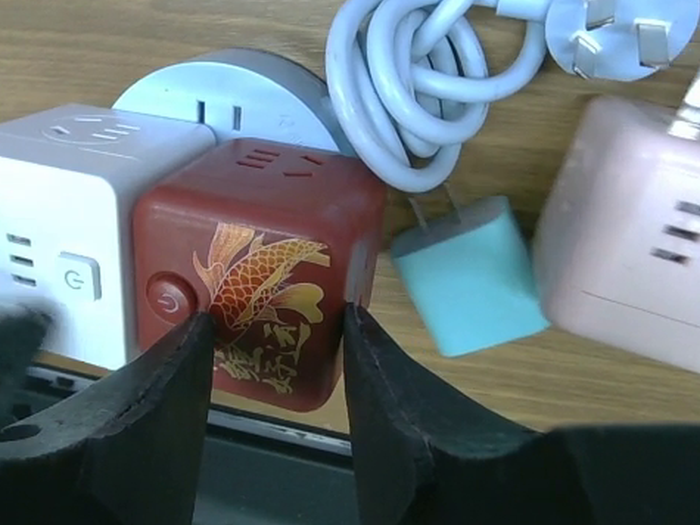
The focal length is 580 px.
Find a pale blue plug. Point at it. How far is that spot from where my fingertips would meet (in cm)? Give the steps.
Where the fingertips would meet: pixel (279, 322), depth ≈ 14.9 cm
Pale blue plug: pixel (464, 264), depth ≈ 18.7 cm
Ahead = object depth − fingertip depth = 18.7 − 14.9 = 3.8 cm
Right of the fingertips ≈ 5.8 cm
Down from the fingertips ≈ -1.4 cm
Straight-line distance = √(ahead² + right² + down²) = √(3.8² + 5.8² + (-1.4)²) = 7.1 cm
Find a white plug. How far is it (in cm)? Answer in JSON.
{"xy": [411, 87], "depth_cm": 15.7}
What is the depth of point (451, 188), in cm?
20.3
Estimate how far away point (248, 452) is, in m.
0.288
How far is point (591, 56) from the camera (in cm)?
14.9
